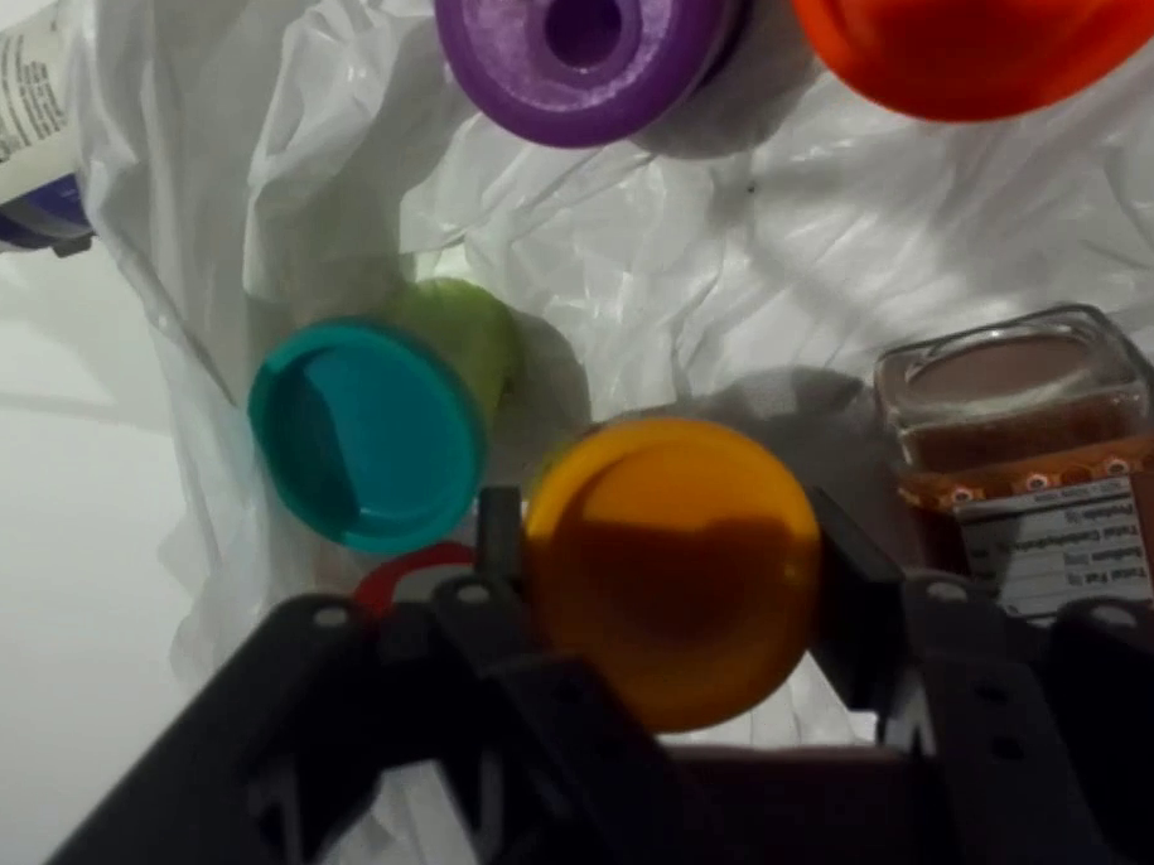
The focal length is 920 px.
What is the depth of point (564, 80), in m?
0.143
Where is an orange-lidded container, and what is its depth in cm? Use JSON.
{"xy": [672, 570], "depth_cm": 14.9}
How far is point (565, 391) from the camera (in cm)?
22.4
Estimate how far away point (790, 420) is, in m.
0.209
